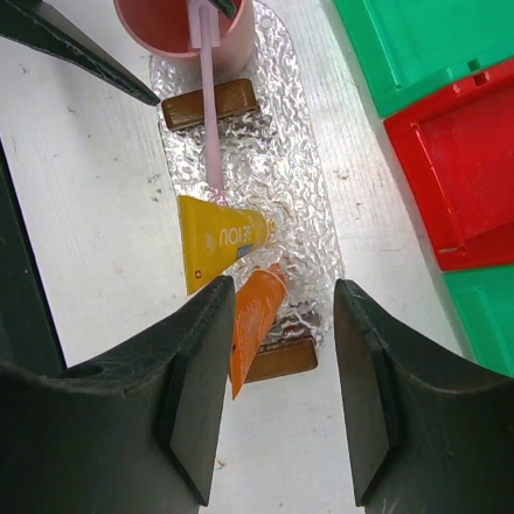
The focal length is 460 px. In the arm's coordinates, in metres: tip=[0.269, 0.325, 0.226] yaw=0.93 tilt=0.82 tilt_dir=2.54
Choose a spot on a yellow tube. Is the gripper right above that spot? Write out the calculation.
Yellow tube: pixel (219, 234)
Where the gripper would land: (297, 242)
Offset right in the picture: about -0.038 m
Offset up in the picture: about 0.014 m
Picture right, in the arm's axes = (cos(yaw), sin(yaw)) = (cos(0.93), sin(0.93)) = (0.598, 0.802)
Picture up, in the arm's axes = (-sin(yaw), cos(yaw)) = (-0.802, 0.598)
Move = offset right * picture right + offset up * picture up = -0.038 * (0.598, 0.802) + 0.014 * (-0.802, 0.598) = (-0.034, -0.022) m
New position = tip + move = (0.269, 0.325) + (-0.034, -0.022) = (0.235, 0.303) m
Length of the move = sqrt((-0.034)^2 + (-0.022)^2) = 0.040 m
Lined up (within 0.02 m)? 0.040 >= 0.02, so no
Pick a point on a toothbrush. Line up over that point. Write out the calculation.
Toothbrush: pixel (203, 14)
Where the gripper would land: (297, 242)
Offset right in the picture: about -0.046 m
Offset up in the picture: about 0.129 m
Picture right, in the arm's axes = (cos(yaw), sin(yaw)) = (cos(0.93), sin(0.93)) = (0.598, 0.802)
Picture up, in the arm's axes = (-sin(yaw), cos(yaw)) = (-0.802, 0.598)
Move = offset right * picture right + offset up * picture up = -0.046 * (0.598, 0.802) + 0.129 * (-0.802, 0.598) = (-0.131, 0.040) m
New position = tip + move = (0.269, 0.325) + (-0.131, 0.040) = (0.138, 0.365) m
Length of the move = sqrt((-0.131)^2 + 0.040^2) = 0.137 m
Lined up before moving (within 0.02 m)? 0.137 >= 0.02, so no
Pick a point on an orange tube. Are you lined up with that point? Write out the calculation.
Orange tube: pixel (261, 297)
Where the gripper would land: (297, 242)
Offset right in the picture: about -0.018 m
Offset up in the picture: about -0.024 m
Picture right, in the arm's axes = (cos(yaw), sin(yaw)) = (cos(0.93), sin(0.93)) = (0.598, 0.802)
Picture up, in the arm's axes = (-sin(yaw), cos(yaw)) = (-0.802, 0.598)
Move = offset right * picture right + offset up * picture up = -0.018 * (0.598, 0.802) + (-0.024) * (-0.802, 0.598) = (0.008, -0.029) m
New position = tip + move = (0.269, 0.325) + (0.008, -0.029) = (0.277, 0.296) m
Length of the move = sqrt(0.008^2 + (-0.029)^2) = 0.030 m
Lined up (within 0.02 m)? 0.030 >= 0.02, so no
